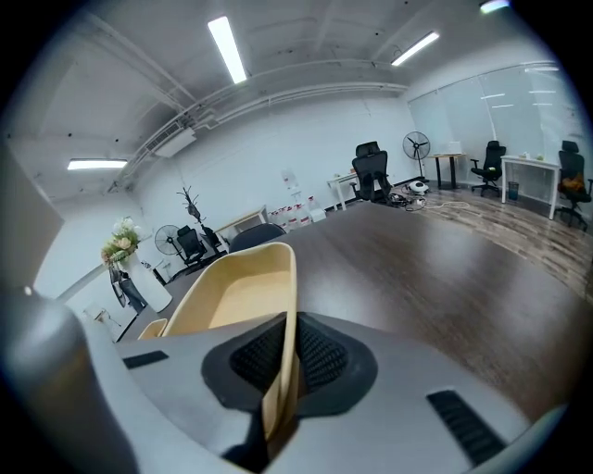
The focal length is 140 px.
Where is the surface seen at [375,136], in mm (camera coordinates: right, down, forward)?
(1934, -2611, 2657)

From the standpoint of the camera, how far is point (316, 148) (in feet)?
8.86

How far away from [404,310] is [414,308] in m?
0.01

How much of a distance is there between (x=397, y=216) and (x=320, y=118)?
134.54 inches

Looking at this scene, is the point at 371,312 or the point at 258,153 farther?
the point at 258,153

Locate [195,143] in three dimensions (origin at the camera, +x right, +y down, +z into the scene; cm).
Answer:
(-227.8, -229.2, 238.1)

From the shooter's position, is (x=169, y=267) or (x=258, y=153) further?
(x=169, y=267)

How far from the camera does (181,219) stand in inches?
113.60

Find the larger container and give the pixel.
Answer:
[237, 286]

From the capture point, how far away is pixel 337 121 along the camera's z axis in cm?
251.6

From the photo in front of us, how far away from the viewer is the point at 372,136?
2655 millimetres

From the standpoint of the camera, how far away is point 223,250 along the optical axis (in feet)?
10.67

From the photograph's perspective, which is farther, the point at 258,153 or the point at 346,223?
the point at 258,153

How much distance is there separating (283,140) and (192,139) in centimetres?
197.0

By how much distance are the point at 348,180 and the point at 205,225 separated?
357.6 cm

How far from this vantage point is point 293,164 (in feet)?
9.13

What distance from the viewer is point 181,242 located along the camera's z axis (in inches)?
105.10

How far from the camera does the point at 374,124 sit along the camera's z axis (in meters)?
2.55
